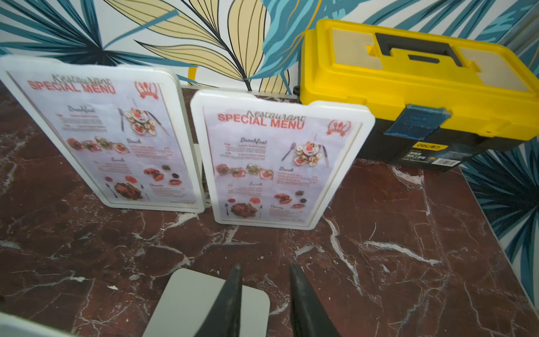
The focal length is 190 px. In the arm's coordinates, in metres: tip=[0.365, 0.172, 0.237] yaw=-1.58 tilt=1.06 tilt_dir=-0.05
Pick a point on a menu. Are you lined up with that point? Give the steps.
Menu: at (107, 117)
Where the gripper would land if lowered straight down: (254, 293)
Offset right in the picture ≈ -0.175 m
Offset up in the picture ≈ 0.147 m
Picture right, in the arm's axes = (cos(yaw), sin(yaw)) = (cos(-1.58), sin(-1.58)) = (-0.009, -1.000)
Picture up, in the arm's axes = (-sin(yaw), cos(yaw)) = (1.000, -0.009)
Move = offset right × picture right + offset up × picture up = -0.175 × (-0.009, -1.000) + 0.147 × (1.000, -0.009) = (0.149, 0.174) m
Target = tip + move = (0.365, 0.172) + (0.149, 0.174) = (0.514, 0.346) m
Length of the move = √(0.149² + 0.174²) = 0.229 m
Lined up (within 0.02 m)? 0.229 ≥ 0.02, so no
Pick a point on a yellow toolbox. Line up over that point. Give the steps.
Yellow toolbox: at (448, 93)
Where the gripper would land if lowered straight down: (254, 293)
Offset right in the picture ≈ 0.256 m
Offset up in the picture ≈ 0.216 m
Picture right, in the arm's axes = (cos(yaw), sin(yaw)) = (cos(-1.58), sin(-1.58)) = (-0.009, -1.000)
Picture up, in the arm's axes = (-sin(yaw), cos(yaw)) = (1.000, -0.009)
Move = offset right × picture right + offset up × picture up = 0.256 × (-0.009, -1.000) + 0.216 × (1.000, -0.009) = (0.214, -0.258) m
Target = tip + move = (0.365, 0.172) + (0.214, -0.258) = (0.579, -0.086) m
Length of the move = √(0.214² + (-0.258)²) = 0.335 m
Already lined up (within 0.02 m)? 0.335 ≥ 0.02, so no
